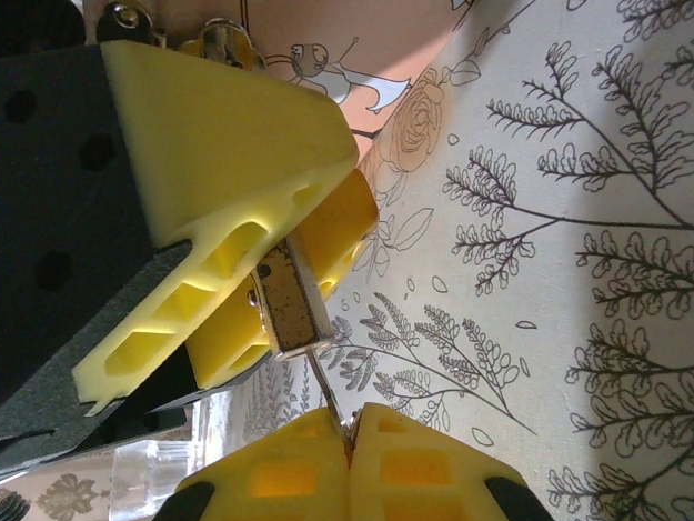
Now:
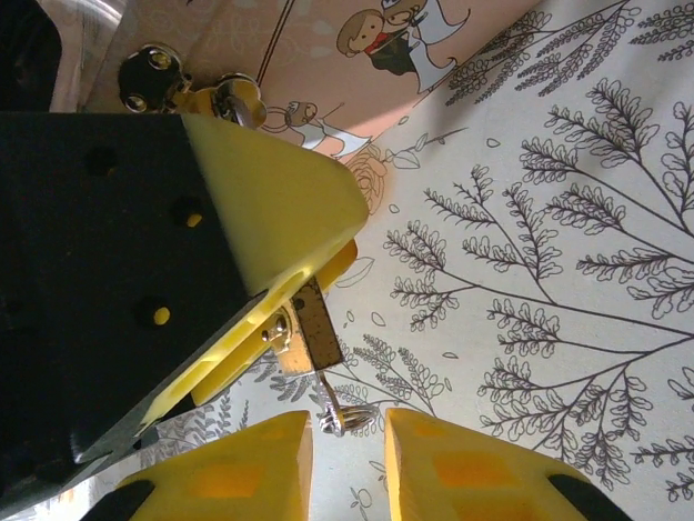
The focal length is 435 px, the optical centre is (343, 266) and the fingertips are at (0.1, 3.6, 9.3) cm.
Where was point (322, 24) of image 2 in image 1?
out of view
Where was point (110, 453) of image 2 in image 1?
[51, 433]
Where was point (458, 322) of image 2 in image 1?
[535, 276]
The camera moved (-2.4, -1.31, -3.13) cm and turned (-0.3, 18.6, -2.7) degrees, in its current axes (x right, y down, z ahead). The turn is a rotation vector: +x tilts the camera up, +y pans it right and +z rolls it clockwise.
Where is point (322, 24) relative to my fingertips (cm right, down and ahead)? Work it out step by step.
Match in image 1: out of view, so can't triangulate
Estimated depth ≈ 10.4 cm
Right of the camera = (x - centre x) · depth / focal length = (322 - 343) · 10.4 / 435 = -0.5 cm
Down from the camera = (y - centre y) · depth / focal length = (24 - 266) · 10.4 / 435 = -5.8 cm
Offset = (right, down, depth) - fingertips = (-0.5, -5.8, 10.4) - (0.1, 3.6, 9.3) = (-0.6, -9.4, 1.1) cm
If I closed now, would that point be between the fingertips? no
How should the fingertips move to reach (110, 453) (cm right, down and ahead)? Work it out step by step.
Match in image 1: (51, 433)
Lens distortion: small
With the camera's turn undone = (51, 433) rotated by (0.3, -18.6, 2.7) degrees = (-234, 468)
Parallax in x = -234 - 110 = -344 px
Pixels from centre = -234 - 343 = -577 px
Depth = (focal length · move right - pixels from centre · move ahead) / parallax = (435 · (-2.4) - (-577) · (-3.13)) / (-344) = (-1044 - 1806.01) / (-344) = -2850.01 / (-344) = 8.3 cm
Right of the camera = (x - centre x) · depth / focal length = (110 - 343) · 8.3 / 435 = -4.4 cm
Down from the camera = (y - centre y) · depth / focal length = (453 - 266) · 8.3 / 435 = 3.6 cm
Offset = (right, down, depth) - fingertips = (-4.4, 3.6, 8.3) - (0.1, 3.6, 9.3) = (-4.5, 0.0, -1.0) cm
If I closed now, would that point be between the fingertips? maybe
